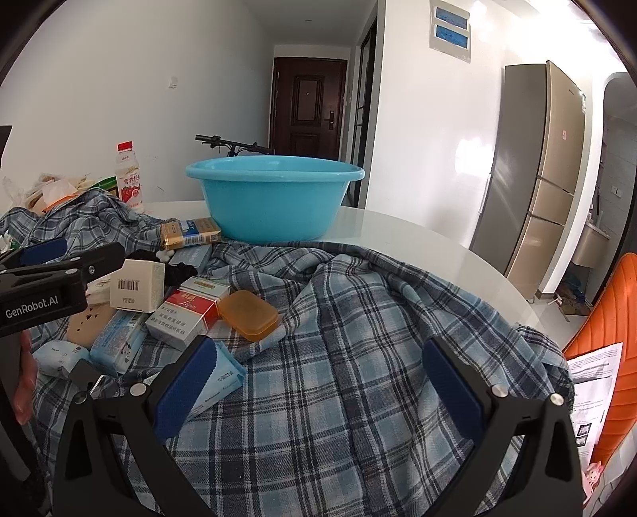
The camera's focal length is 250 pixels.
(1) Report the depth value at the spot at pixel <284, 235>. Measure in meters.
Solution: Approx. 0.350 m.
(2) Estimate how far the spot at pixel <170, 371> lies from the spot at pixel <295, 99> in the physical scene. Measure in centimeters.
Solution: Approx. 438.6 cm.
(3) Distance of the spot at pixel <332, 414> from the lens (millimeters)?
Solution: Approx. 163 mm.
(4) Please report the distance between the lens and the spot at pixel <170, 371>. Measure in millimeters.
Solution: Approx. 71 mm.
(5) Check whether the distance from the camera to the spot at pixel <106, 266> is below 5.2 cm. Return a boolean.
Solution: False
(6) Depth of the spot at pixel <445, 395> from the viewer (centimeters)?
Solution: Approx. 7.8 cm.
